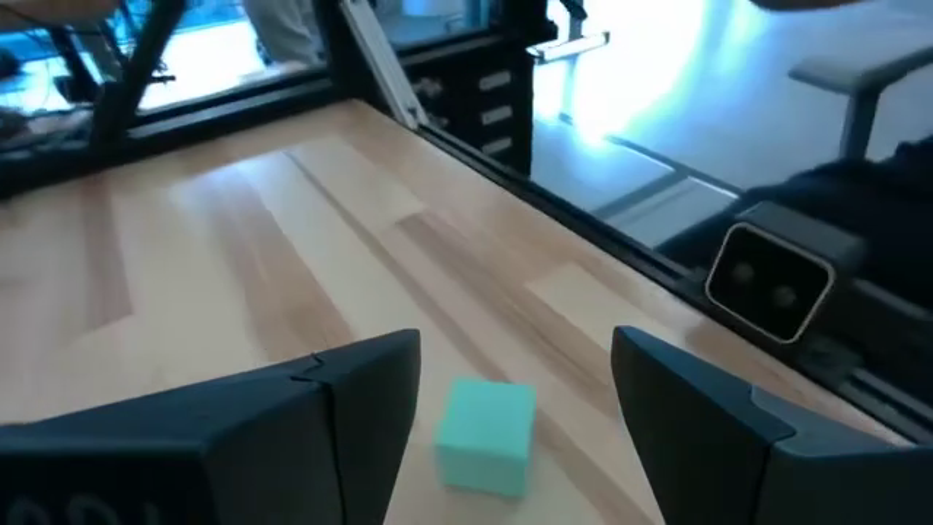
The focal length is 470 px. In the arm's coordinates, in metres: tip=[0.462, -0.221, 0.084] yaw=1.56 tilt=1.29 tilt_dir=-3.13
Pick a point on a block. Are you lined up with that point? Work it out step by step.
Block: pixel (484, 429)
Going straight down, the gripper lands at: (518, 472)
Offset right in the image ≈ -0.009 m
Offset up in the image ≈ 0.012 m
Image right, in the arm's axes = (cos(yaw), sin(yaw)) = (cos(1.56), sin(1.56)) = (0.011, 1.000)
Image up, in the arm's axes = (-sin(yaw), cos(yaw)) = (-1.000, 0.011)
Move = offset right × image right + offset up × image up = -0.009 × (0.011, 1.000) + 0.012 × (-1.000, 0.011) = (-0.012, -0.009) m
Goal = tip + move = (0.462, -0.221) + (-0.012, -0.009) = (0.450, -0.230) m
Distance to move = √((-0.012)² + (-0.009)²) = 0.015 m
Lined up (within 0.02 m)? 0.015 < 0.02, so yes
